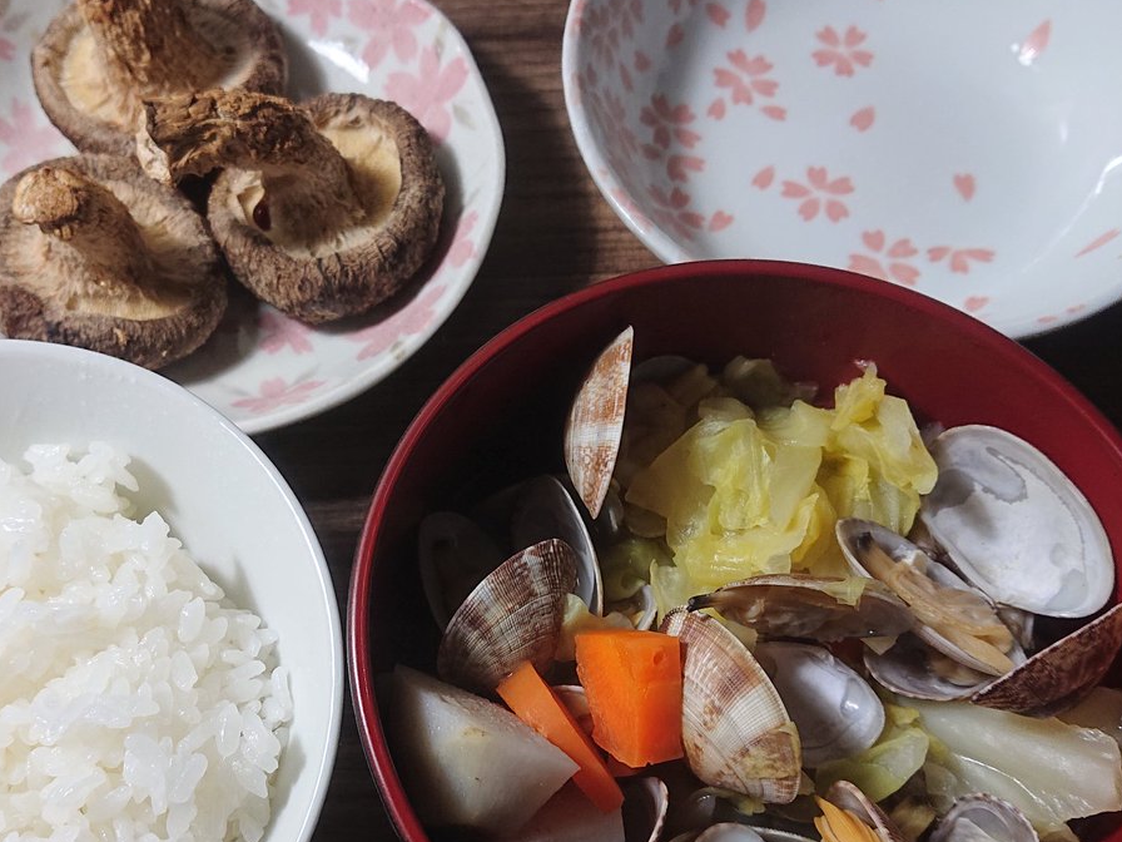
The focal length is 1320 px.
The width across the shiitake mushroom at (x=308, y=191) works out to 49 mm.
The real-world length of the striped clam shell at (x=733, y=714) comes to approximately 31 mm.
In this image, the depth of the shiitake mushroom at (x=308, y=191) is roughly 288 mm.
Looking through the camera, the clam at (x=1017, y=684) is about 197 mm away.
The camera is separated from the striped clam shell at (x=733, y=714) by 194 mm.
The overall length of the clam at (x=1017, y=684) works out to 37 mm.
